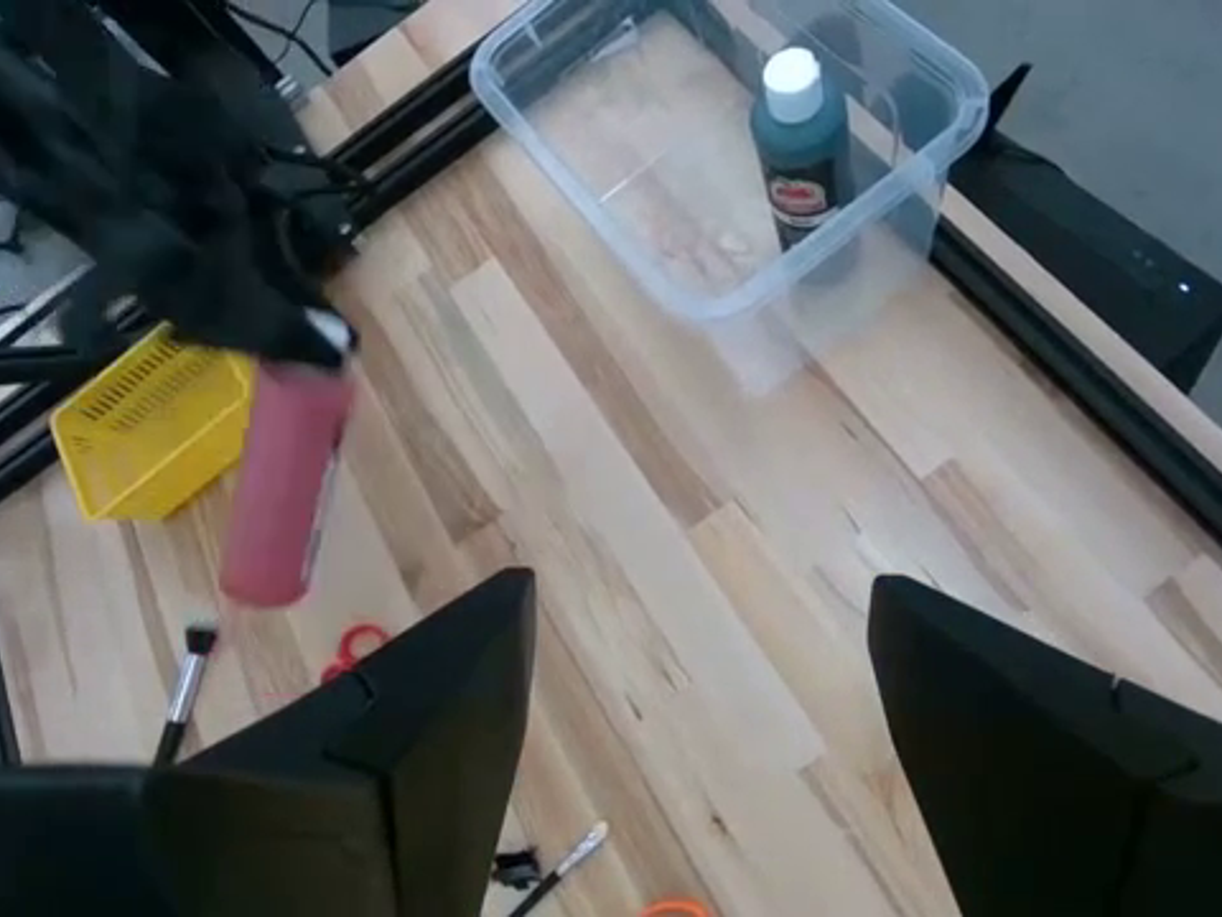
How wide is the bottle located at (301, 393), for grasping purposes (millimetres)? Approximately 44 millimetres.
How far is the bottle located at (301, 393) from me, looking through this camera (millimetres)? Somewhere near 402 millimetres.
